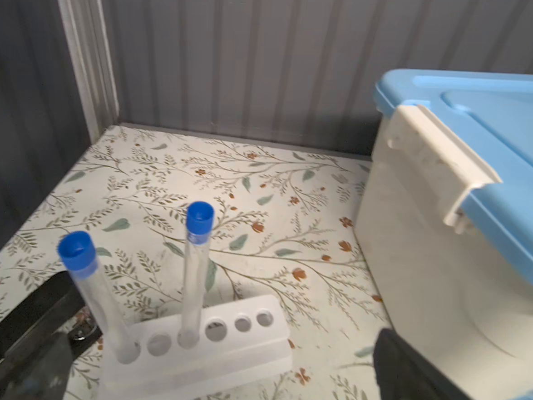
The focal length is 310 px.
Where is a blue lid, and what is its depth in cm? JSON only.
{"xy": [200, 212], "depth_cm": 16.9}
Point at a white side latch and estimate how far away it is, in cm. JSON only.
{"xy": [455, 172], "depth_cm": 18.7}
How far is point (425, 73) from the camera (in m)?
0.293
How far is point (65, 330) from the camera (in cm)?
25.2
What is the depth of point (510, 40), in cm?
41.9
